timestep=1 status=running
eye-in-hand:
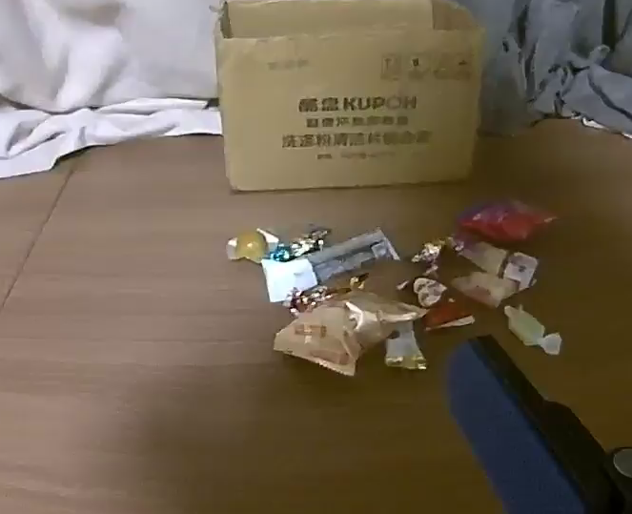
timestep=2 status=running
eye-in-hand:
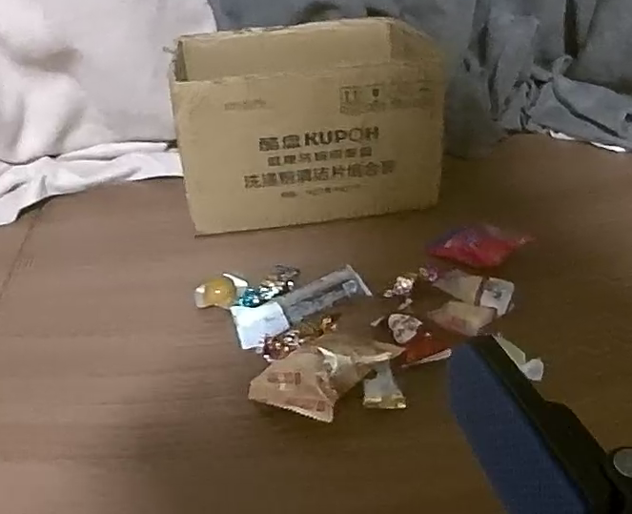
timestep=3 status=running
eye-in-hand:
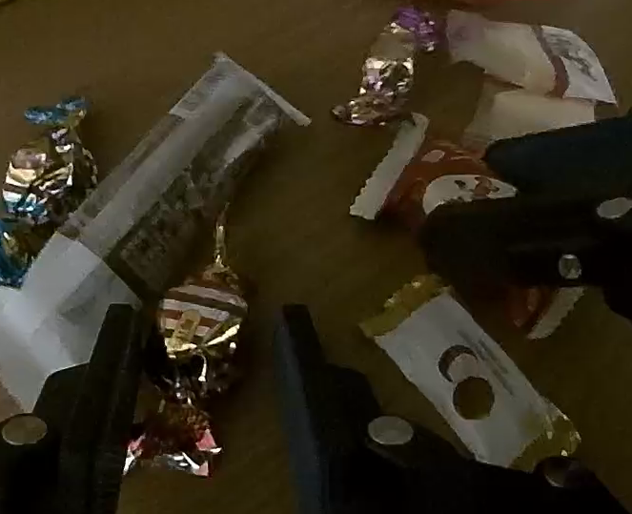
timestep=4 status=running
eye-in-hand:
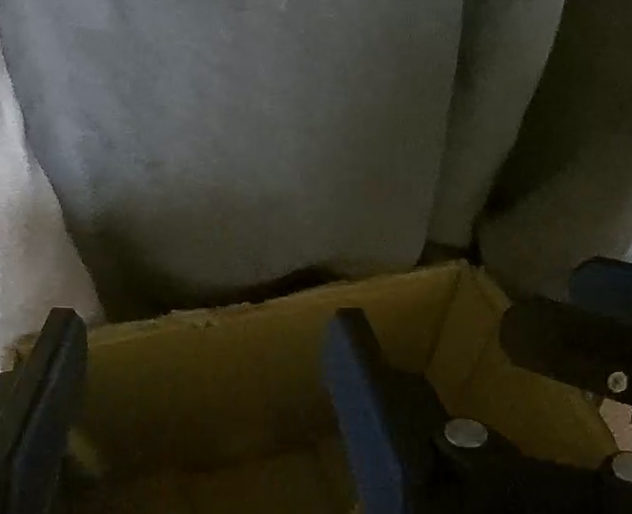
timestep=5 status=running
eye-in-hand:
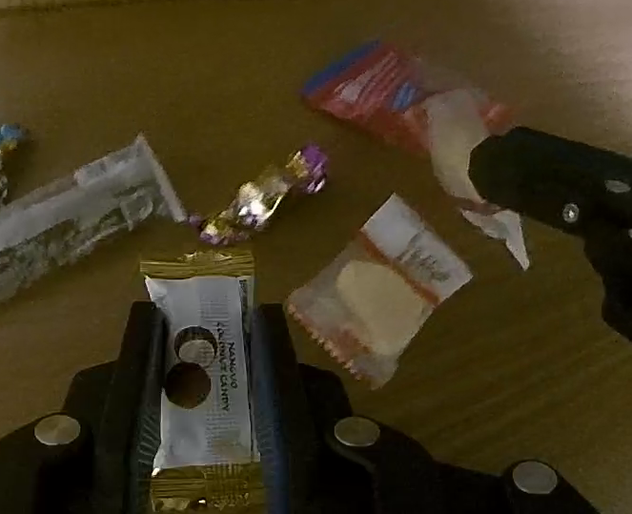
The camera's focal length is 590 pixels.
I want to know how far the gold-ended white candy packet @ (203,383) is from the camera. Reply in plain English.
Estimated at 12.2 cm.
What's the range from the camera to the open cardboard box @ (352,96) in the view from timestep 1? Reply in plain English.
Approximately 48.4 cm.
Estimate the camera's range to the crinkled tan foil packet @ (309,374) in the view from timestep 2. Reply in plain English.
Somewhere near 34.2 cm.
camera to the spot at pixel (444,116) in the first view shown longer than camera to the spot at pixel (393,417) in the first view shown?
yes
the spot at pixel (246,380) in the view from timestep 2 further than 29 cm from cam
yes
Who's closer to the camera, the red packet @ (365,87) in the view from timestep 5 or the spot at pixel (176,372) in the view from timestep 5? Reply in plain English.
It's the spot at pixel (176,372) in the view from timestep 5.
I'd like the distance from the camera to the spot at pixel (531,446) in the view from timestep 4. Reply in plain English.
It's about 27.1 cm away.
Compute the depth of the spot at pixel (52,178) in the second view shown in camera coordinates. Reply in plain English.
That's 59.3 cm.
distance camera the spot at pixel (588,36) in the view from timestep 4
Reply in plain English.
That's 22.3 cm.
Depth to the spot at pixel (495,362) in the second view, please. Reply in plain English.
Estimated at 10.2 cm.
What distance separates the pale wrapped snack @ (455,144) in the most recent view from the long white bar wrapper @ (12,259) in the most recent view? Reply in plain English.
Looks like 15.5 cm.
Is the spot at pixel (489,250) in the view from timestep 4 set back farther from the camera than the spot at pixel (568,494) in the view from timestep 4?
yes
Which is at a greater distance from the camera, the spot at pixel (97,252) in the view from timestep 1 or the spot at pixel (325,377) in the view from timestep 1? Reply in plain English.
The spot at pixel (97,252) in the view from timestep 1 lies farther out.
